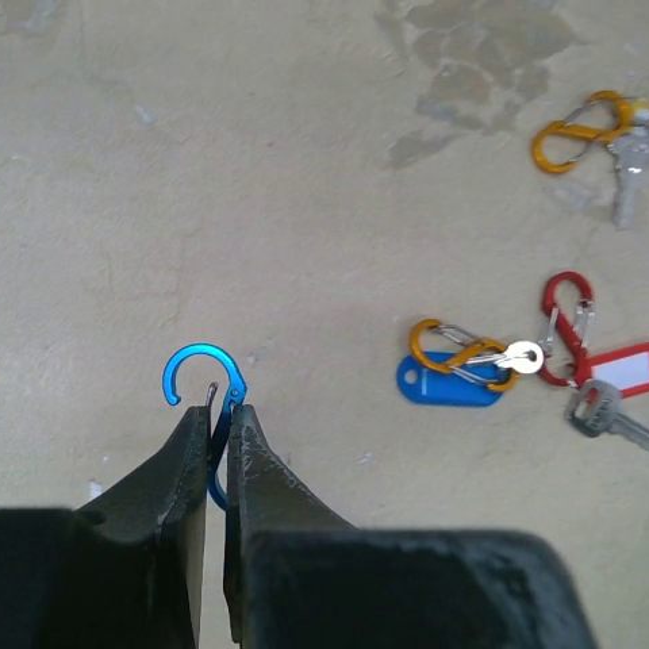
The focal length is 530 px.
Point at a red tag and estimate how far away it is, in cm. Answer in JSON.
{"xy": [637, 368], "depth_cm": 23.4}
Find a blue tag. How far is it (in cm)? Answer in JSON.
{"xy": [426, 386], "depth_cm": 22.0}
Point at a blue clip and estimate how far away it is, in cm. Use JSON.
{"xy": [234, 398], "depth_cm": 14.4}
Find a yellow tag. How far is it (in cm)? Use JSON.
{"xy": [642, 108], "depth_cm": 24.6}
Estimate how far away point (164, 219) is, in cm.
21.2
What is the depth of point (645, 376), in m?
0.235
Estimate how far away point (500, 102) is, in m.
0.238
